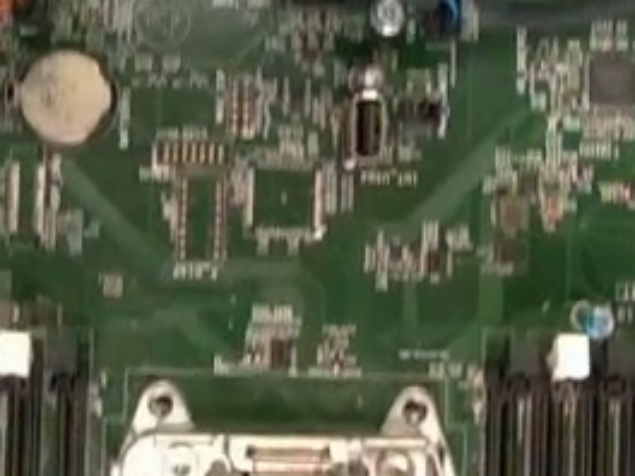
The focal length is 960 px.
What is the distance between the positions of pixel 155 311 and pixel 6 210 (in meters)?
0.040

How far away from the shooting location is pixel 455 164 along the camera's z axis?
21.8 cm

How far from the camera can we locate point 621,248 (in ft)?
0.726

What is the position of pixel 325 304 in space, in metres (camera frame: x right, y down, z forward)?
(0.002, 0.015, 0.215)

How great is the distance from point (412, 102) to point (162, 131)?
2.22 inches

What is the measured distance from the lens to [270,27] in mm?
213

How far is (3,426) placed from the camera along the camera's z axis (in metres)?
0.204

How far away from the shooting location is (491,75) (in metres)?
0.218

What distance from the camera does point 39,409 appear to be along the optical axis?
0.672ft

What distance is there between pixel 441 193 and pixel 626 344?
50 mm

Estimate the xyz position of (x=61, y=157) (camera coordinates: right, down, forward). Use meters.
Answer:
(-0.057, -0.018, 0.209)

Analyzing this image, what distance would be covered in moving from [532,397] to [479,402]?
0.46 inches

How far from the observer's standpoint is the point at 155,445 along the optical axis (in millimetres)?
205

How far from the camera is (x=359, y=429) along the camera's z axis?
215mm

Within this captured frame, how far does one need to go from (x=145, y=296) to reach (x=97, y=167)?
0.031 meters

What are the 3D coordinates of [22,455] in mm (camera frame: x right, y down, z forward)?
(-64, 47, 205)

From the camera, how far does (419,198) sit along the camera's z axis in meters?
0.217

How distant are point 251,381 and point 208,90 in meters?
0.066
